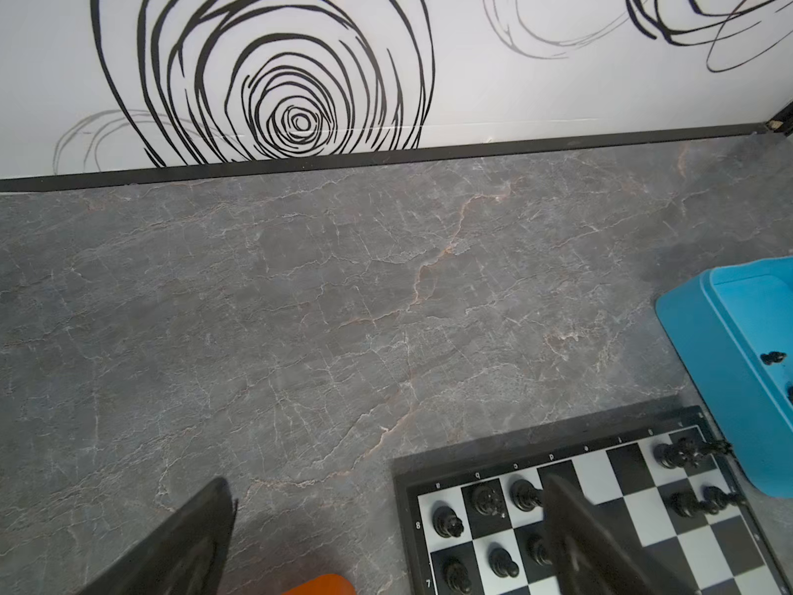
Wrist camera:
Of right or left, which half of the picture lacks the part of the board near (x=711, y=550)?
left
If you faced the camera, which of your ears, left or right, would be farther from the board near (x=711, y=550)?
right
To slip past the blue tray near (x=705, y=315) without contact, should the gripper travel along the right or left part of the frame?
left
